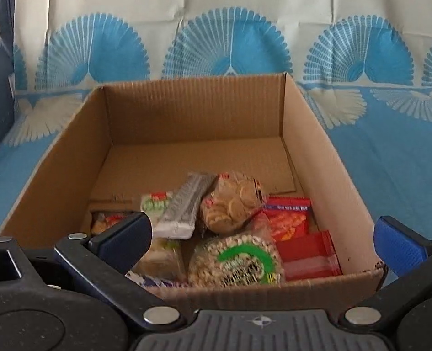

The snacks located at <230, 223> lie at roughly 0.32 metres from the camera.
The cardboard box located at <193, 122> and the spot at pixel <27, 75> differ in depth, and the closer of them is the cardboard box located at <193, 122>.
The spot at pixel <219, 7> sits 0.64 metres from the camera.
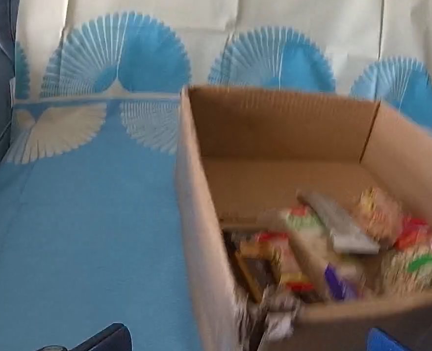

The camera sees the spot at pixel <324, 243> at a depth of 0.30 metres.
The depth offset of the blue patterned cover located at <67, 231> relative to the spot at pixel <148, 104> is -0.25 metres.
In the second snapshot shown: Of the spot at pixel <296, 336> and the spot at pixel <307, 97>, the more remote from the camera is the spot at pixel <307, 97>.
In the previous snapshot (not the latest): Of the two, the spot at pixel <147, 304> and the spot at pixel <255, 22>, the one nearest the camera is the spot at pixel <147, 304>.
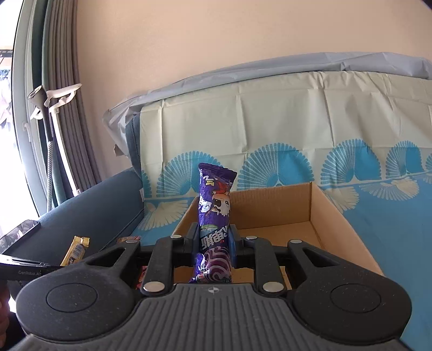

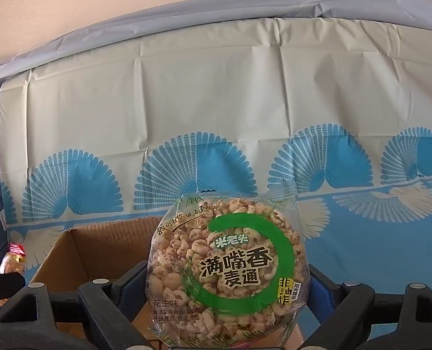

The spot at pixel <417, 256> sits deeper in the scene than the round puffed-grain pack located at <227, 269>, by 0.29 metres.
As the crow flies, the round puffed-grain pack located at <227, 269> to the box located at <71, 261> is 0.37 metres.
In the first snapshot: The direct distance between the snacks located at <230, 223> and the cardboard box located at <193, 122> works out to 0.22 metres.
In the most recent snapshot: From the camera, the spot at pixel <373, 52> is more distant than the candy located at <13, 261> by 0.46 metres.
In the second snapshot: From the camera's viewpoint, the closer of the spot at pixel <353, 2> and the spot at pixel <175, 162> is the spot at pixel <175, 162>.
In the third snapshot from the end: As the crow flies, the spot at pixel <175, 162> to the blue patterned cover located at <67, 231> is 0.20 metres.
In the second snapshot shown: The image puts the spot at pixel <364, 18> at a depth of 0.68 metres.
